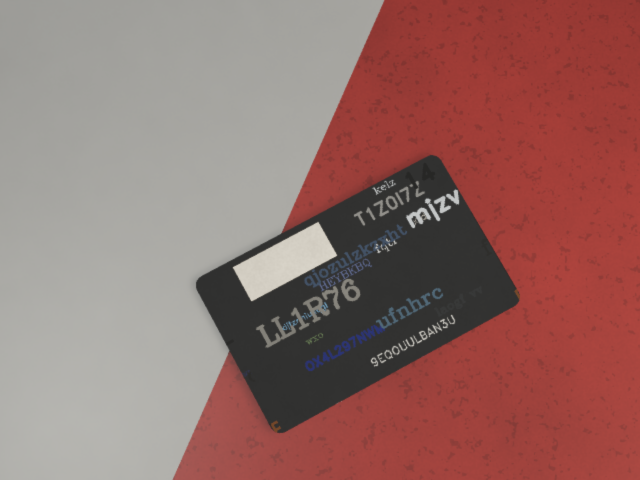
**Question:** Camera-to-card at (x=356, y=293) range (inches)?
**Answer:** about 16.9 in

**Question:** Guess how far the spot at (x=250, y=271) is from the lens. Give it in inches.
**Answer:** about 16.9 in

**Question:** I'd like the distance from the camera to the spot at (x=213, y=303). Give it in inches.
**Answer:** about 16.8 in

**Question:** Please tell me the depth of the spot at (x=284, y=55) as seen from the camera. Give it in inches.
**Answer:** about 17.6 in

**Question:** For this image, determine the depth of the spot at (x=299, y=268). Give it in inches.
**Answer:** about 16.9 in

